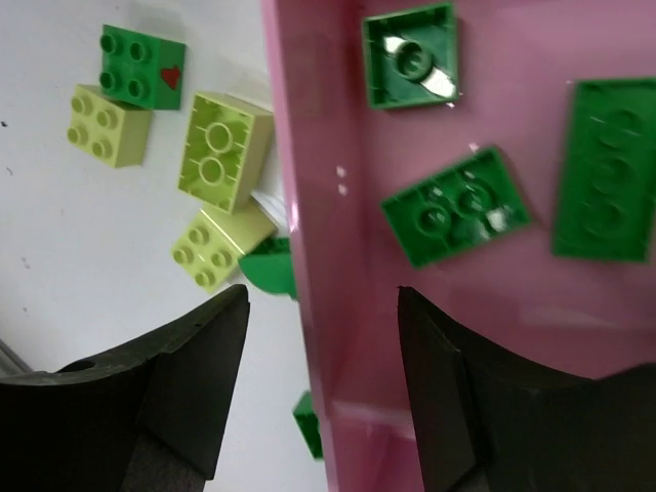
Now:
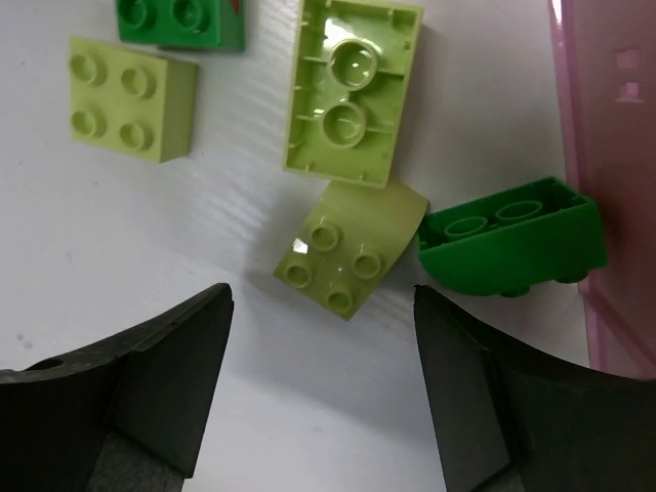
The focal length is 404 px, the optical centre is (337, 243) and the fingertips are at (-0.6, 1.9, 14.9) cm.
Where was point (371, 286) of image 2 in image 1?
[223, 273]
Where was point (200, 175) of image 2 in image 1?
[145, 179]
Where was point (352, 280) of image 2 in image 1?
[210, 267]
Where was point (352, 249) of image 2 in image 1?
[213, 247]
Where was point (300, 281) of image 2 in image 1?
[181, 261]
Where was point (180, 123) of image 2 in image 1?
[134, 145]
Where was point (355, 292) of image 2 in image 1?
[212, 275]
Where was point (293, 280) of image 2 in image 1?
[177, 259]
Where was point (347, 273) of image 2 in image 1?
[208, 262]
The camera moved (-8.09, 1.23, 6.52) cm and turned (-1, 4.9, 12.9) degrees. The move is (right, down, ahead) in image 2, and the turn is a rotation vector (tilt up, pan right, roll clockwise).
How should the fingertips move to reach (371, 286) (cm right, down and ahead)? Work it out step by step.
Match in image 1: (223, 273)
Lens distortion: small
Without the rotation = (223, 273) rotated by (1, -4.9, -12.9) degrees = (194, 296)
Shift in x = 194 − 371 = -177 px
Pixels from centre = 194 − 337 = -143 px
Depth = (focal length × move right − pixels from centre × move ahead) / shift = (404 × (-8.09) − (-143) × 6.52) / (-177) = (-3268.36 − (-932.36)) / (-177) = -2336 / (-177) = 13.2 cm
Right of the camera = (x − centre x) × depth / focal length = (371 − 337) × 13.2 / 404 = 1.1 cm
Down from the camera = (y − centre y) × depth / focal length = (286 − 243) × 13.2 / 404 = 1.4 cm
Offset = (right, down, depth) − fingertips = (1.1, 1.4, 13.2) − (-0.6, 1.9, 14.9) = (1.7, -0.5, -1.7) cm
Between the fingers? maybe
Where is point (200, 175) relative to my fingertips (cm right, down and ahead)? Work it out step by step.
Match in image 1: (145, 179)
Lens distortion: small
Without the rotation = (145, 179) rotated by (1, -4.9, -12.9) degrees = (90, 219)
Shift in x = 90 − 200 = -110 px
Pixels from centre = 90 − 337 = -247 px
Depth = (focal length × move right − pixels from centre × move ahead) / shift = (404 × (-8.09) − (-247) × 6.52) / (-110) = (-3268.36 − (-1610.44)) / (-110) = -1657.92 / (-110) = 15.1 cm
Right of the camera = (x − centre x) × depth / focal length = (200 − 337) × 15.1 / 404 = -5.1 cm
Down from the camera = (y − centre y) × depth / focal length = (175 − 243) × 15.1 / 404 = -2.5 cm
Offset = (right, down, depth) − fingertips = (-5.1, -2.5, 15.1) − (-0.6, 1.9, 14.9) = (-4.5, -4.4, 0.2) cm
Between the fingers? no
